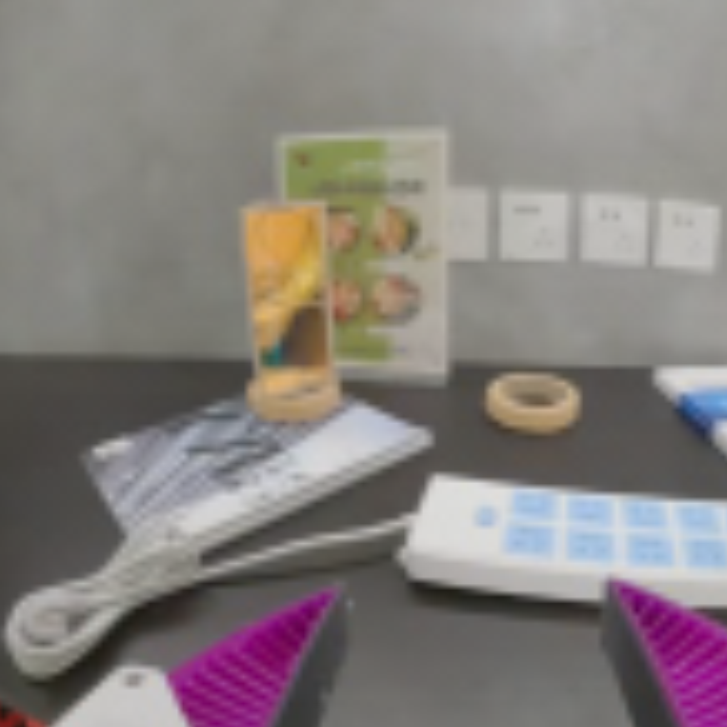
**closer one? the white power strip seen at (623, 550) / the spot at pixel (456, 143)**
The white power strip seen at (623, 550).

